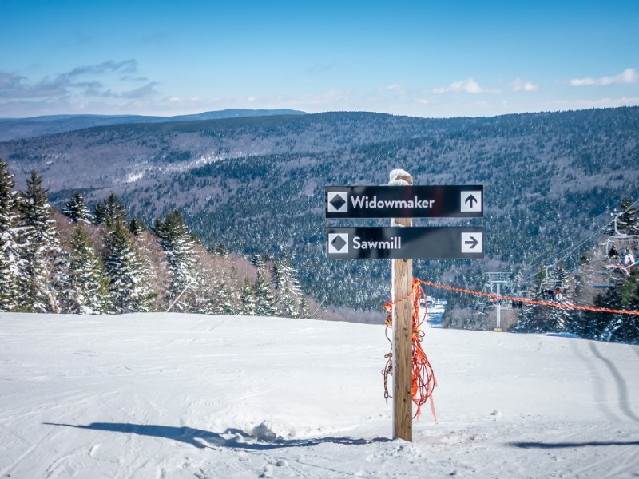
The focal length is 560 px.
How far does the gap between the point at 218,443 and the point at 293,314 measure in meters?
55.2

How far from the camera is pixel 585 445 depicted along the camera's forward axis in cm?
661

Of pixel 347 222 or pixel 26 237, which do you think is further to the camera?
pixel 26 237

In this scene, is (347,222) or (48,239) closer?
(347,222)

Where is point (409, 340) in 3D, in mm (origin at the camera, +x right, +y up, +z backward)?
(1136, -1278, -7062)

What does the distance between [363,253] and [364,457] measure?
2.40 m

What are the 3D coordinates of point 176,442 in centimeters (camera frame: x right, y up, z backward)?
(-200, -285, -782)

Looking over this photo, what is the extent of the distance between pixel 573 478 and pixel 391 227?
329cm

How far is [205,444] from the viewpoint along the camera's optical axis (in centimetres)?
784

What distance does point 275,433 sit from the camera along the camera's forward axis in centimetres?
863

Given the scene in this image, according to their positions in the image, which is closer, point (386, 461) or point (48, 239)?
point (386, 461)

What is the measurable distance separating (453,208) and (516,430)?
331cm

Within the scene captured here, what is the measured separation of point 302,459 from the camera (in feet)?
21.7

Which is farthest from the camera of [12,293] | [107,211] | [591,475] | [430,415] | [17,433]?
[107,211]

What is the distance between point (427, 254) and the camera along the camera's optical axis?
22.6ft

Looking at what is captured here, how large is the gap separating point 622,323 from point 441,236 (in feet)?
109

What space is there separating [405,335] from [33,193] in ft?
123

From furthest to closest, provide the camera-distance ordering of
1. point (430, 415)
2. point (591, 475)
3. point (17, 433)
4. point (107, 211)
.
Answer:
point (107, 211)
point (430, 415)
point (17, 433)
point (591, 475)

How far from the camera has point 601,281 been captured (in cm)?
4728

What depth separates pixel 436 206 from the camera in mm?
6910

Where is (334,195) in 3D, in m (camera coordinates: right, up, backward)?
(0.19, 0.56, -7.06)

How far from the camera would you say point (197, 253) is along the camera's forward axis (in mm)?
58312

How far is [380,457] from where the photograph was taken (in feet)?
21.2
